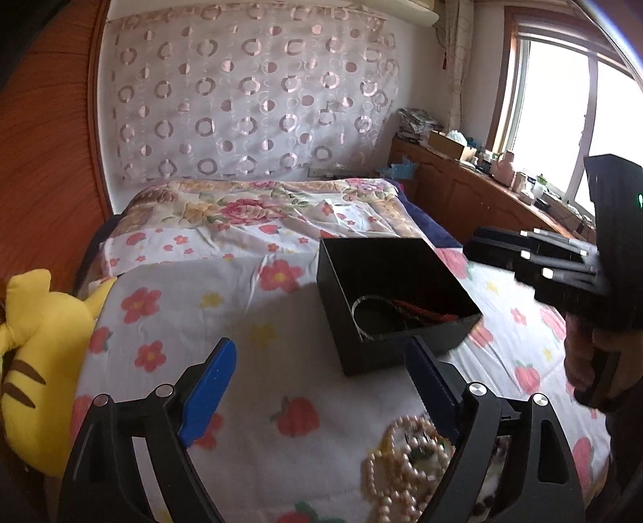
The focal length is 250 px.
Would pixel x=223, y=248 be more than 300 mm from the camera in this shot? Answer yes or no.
yes

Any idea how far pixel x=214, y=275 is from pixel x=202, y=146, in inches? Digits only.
69.2

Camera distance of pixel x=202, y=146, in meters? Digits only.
1.526

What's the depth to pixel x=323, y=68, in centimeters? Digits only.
139.1

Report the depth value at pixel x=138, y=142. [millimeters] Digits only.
1282

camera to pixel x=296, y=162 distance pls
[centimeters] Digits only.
187.8

